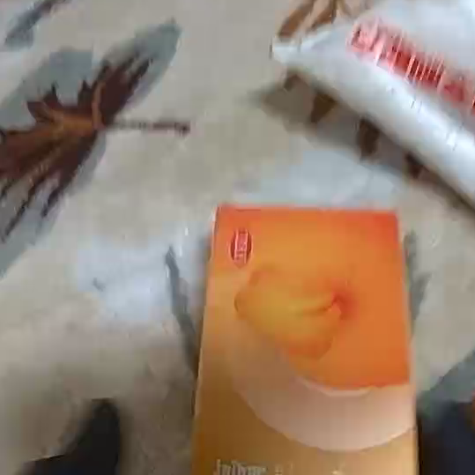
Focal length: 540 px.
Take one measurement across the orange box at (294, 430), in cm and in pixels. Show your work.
Actual size ≈ 4.5 cm
Edge pixels: (195, 428), (415, 434)
Size in the image = sqrt((415 - 195)^2 + (434 - 428)^2) = 220 px
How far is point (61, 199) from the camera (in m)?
0.186
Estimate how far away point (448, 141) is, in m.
0.150
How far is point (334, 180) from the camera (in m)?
0.174
